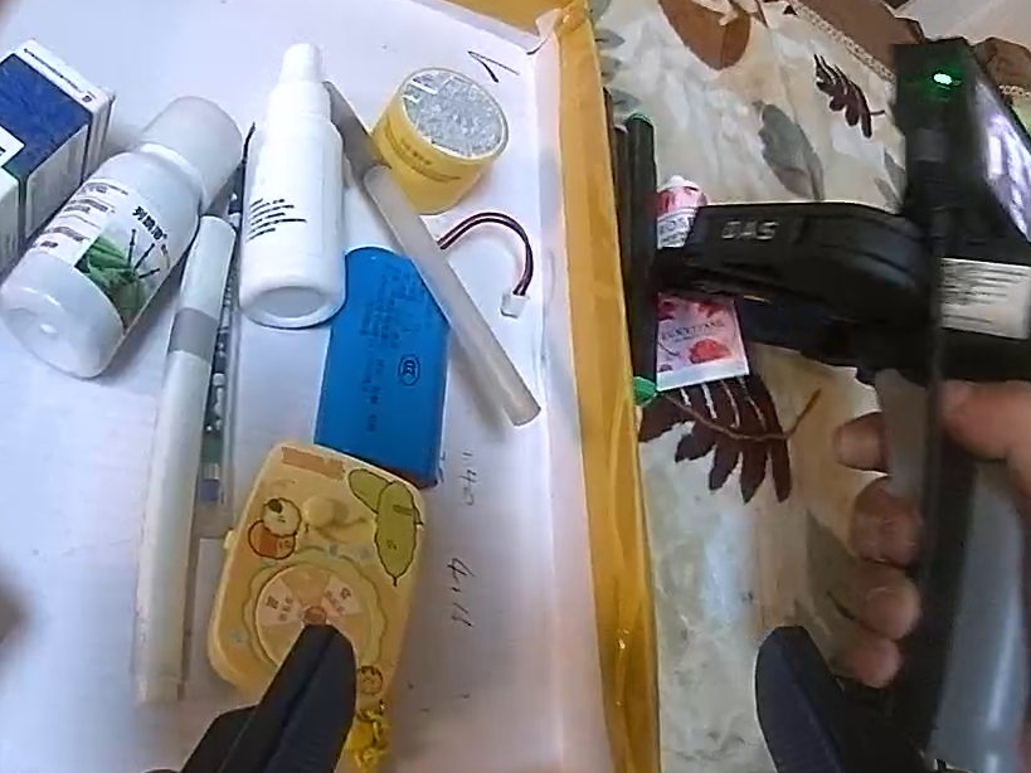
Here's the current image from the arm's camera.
Assuming the lens faces south, is the white lid seen at column 188, row 129 west or east of the blue battery pack seen at column 390, row 339? East
To narrow the gap between the blue battery pack seen at column 390, row 339 and the white lid seen at column 188, row 129 by nudging only the white lid seen at column 188, row 129, which side of the white lid seen at column 188, row 129 do you touch, right or left, in the camera's view? Left
If you crop this photo a little at a time from the bottom edge, which of the yellow toy seen at column 327, row 538 or the white lid seen at column 188, row 129 gets cut off first? The yellow toy
